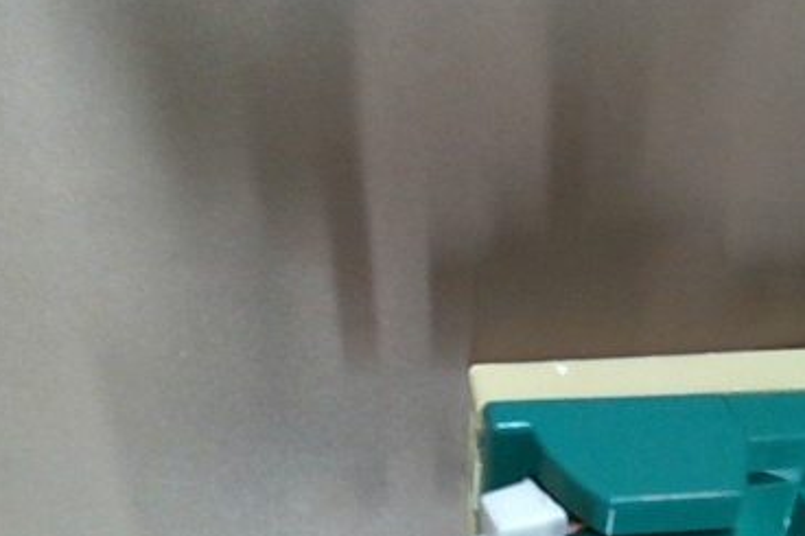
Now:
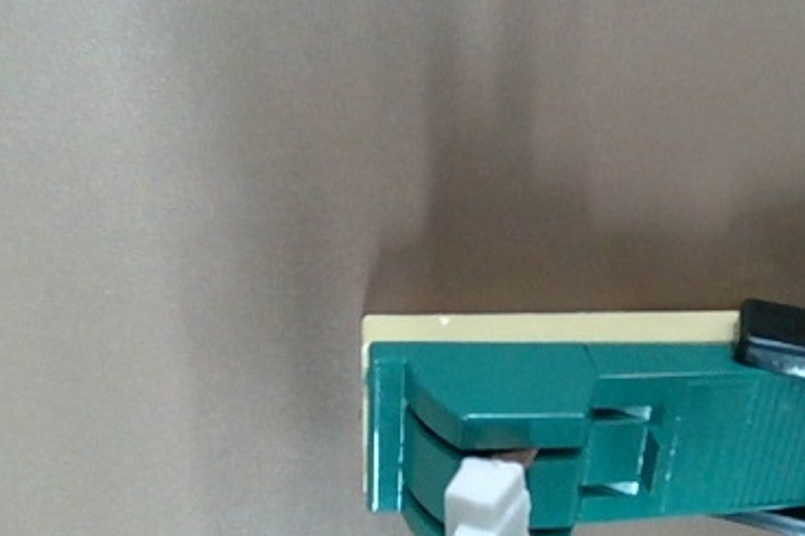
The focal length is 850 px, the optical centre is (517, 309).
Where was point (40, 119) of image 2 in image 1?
[104, 162]
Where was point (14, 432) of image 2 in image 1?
[85, 500]
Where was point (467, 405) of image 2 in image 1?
[607, 483]
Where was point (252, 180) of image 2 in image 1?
[347, 221]
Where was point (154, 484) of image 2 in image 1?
out of view
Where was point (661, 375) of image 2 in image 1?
out of view
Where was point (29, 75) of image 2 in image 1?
[90, 112]
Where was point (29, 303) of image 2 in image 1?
[98, 364]
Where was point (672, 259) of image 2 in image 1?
out of view
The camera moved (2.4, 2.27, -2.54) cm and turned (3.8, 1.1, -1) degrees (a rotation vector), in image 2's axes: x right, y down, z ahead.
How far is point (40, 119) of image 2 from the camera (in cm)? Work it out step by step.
In image 1: (104, 162)
Lens distortion: small
With the camera's turn undone = (104, 162) rotated by (-3.8, -1.1, 1) degrees = (90, 211)
Shift in y = 211 - 119 = 92 px
Pixels from centre = 211 - 309 = -98 px
Depth = (focal length · move down - pixels from centre · move ahead) / shift = (850 · 2.27 - (-98) · (-2.54)) / 92 = (1929.5 - 248.92) / 92 = 1680.58 / 92 = 18.3 cm
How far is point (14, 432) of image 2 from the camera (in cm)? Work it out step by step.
In image 1: (85, 500)
Lens distortion: small
With the camera's turn undone = (85, 500) rotated by (-3.8, -1.1, 1) degrees = (53, 554)
Shift in y = 554 - 432 = 122 px
Pixels from centre = 554 - 309 = 245 px
Depth = (focal length · move down - pixels from centre · move ahead) / shift = (850 · 2.27 - 245 · (-2.54)) / 122 = (1929.5 - (-622.3)) / 122 = 2551.8 / 122 = 20.9 cm
